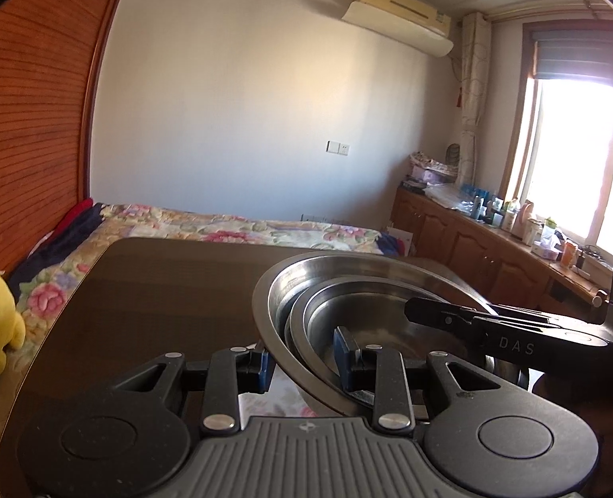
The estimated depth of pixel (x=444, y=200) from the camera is 180.6 centimetres.
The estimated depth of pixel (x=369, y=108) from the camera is 206.7 centimetres.
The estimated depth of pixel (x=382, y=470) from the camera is 4.4 centimetres.
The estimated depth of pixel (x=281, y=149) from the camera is 205.9 centimetres.
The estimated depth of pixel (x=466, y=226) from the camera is 159.6 centimetres.
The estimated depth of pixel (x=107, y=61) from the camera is 146.0 centimetres.
